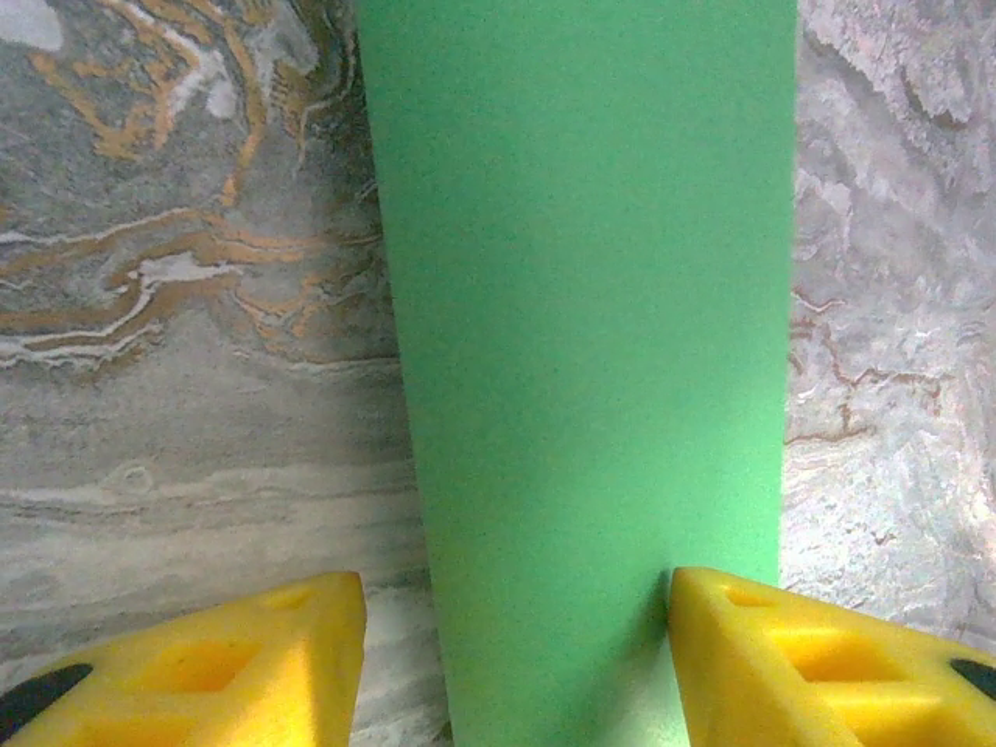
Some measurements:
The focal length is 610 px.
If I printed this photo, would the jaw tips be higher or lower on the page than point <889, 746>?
higher
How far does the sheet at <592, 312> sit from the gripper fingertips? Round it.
about 0.05 m
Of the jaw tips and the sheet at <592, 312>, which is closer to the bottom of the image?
the jaw tips
